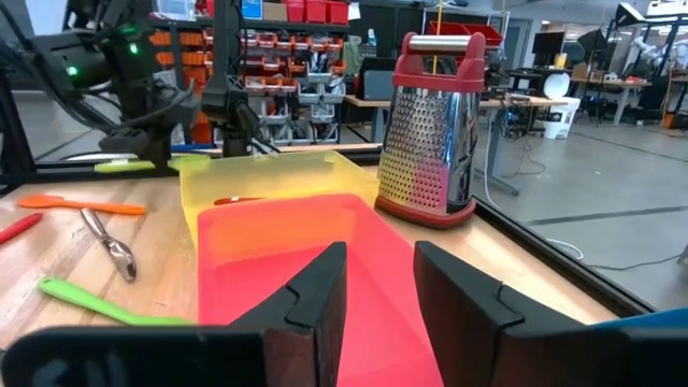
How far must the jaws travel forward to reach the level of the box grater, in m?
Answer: 0.383
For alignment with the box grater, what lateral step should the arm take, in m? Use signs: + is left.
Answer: -0.106
